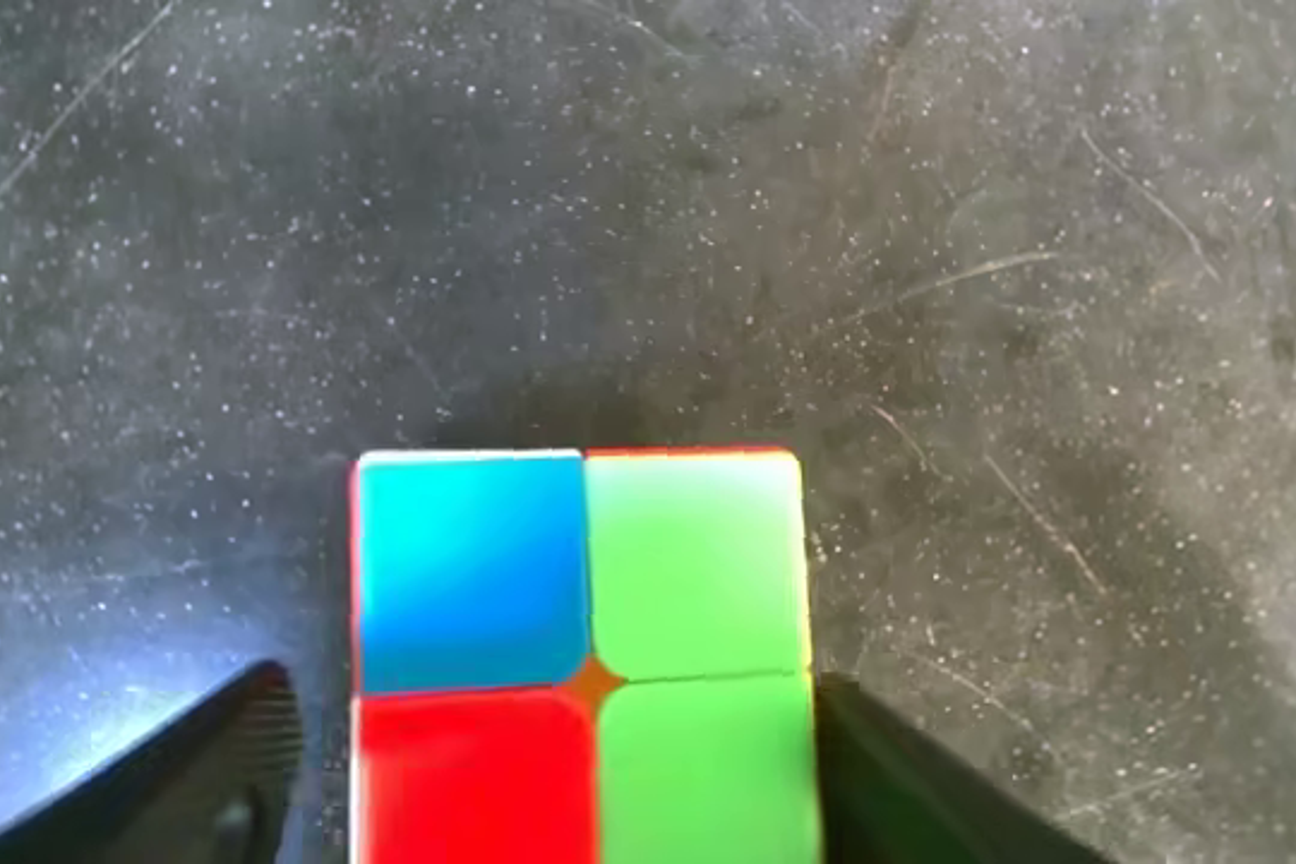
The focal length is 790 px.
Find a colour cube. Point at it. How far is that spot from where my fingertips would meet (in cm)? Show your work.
Where the fingertips would meet: pixel (550, 680), depth ≈ 9.9 cm
Colour cube: pixel (582, 579), depth ≈ 8.2 cm
Ahead = object depth - fingertip depth = 8.2 - 9.9 = -1.7 cm
Right of the fingertips ≈ 0.3 cm
Down from the fingertips ≈ -1.6 cm
Total distance = sqrt(ahead^2 + right^2 + down^2) = sqrt((-1.7)^2 + 0.3^2 + (-1.6)^2) = 2.4 cm
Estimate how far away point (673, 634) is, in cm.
8.3
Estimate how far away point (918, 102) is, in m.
0.151
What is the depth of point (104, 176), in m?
0.132
